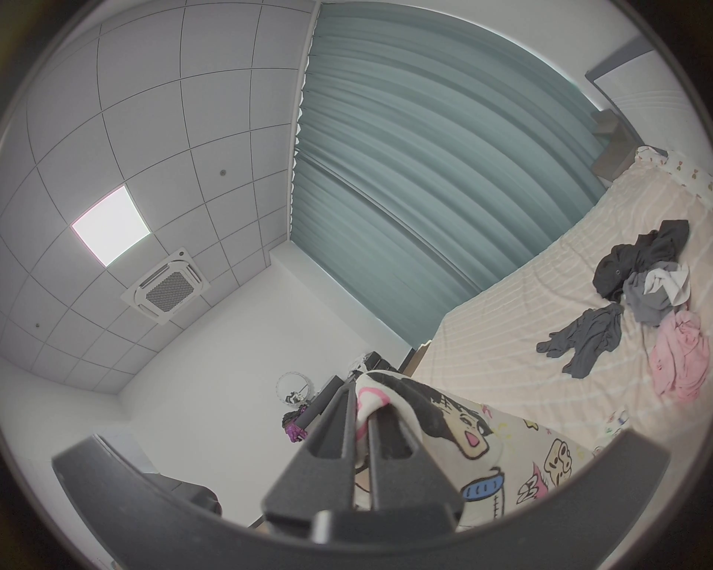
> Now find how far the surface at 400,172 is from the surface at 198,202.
1.98 m
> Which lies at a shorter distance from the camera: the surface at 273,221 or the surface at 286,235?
The surface at 273,221
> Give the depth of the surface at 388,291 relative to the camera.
2.53 m
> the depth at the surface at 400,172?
1.47 m
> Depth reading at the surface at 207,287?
2.38 m
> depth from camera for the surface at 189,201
1.42 m
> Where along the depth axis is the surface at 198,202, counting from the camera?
1.51 m
